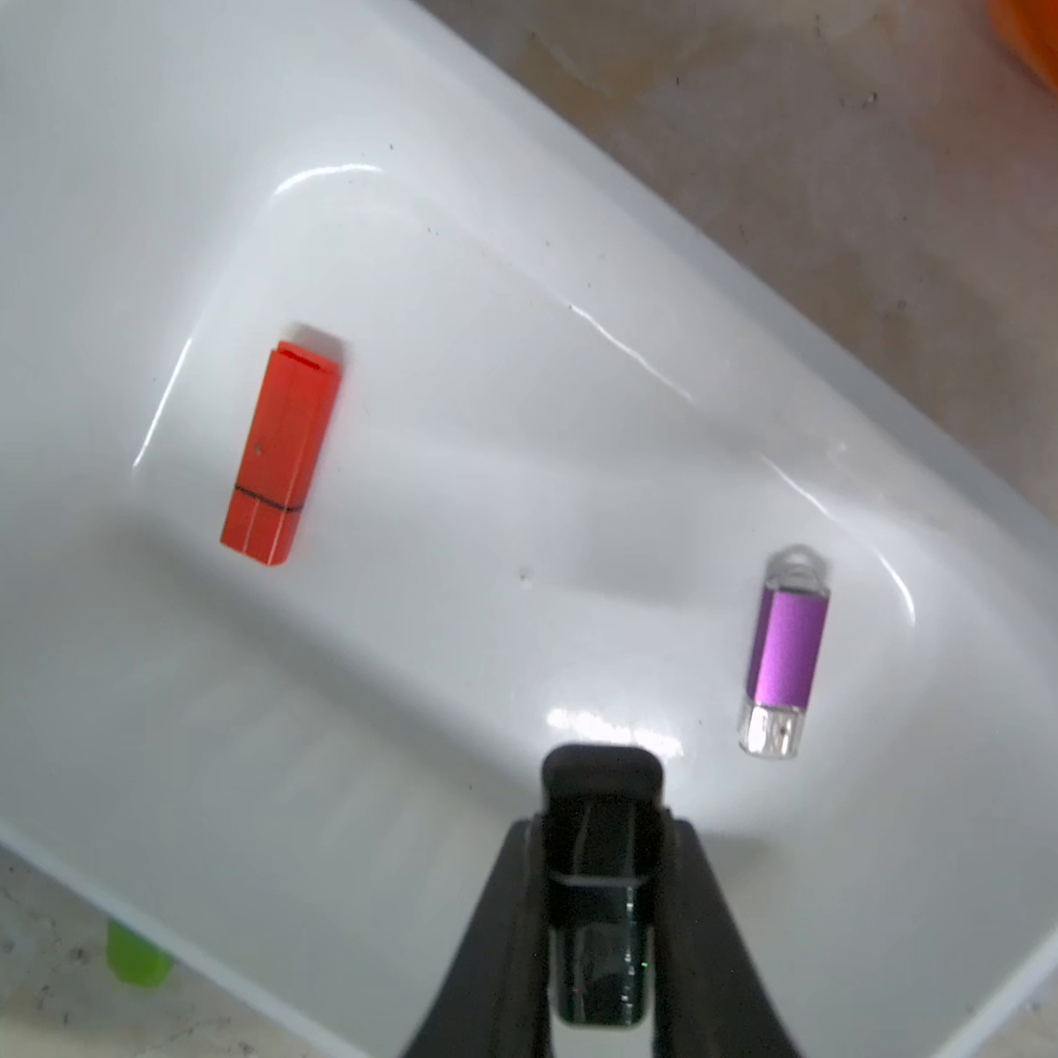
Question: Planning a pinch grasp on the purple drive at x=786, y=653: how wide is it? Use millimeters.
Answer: Best guess: 18 millimeters.

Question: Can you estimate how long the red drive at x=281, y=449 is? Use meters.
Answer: Looks like 0.055 meters.

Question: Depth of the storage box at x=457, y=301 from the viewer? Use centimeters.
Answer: Approximately 15.3 centimeters.

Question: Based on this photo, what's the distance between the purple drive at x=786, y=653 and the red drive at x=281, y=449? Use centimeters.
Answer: About 14.4 centimeters apart.

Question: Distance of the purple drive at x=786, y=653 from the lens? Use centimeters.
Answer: The purple drive at x=786, y=653 sits about 16.1 centimeters away.

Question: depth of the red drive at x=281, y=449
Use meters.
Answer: Approximately 0.156 meters.

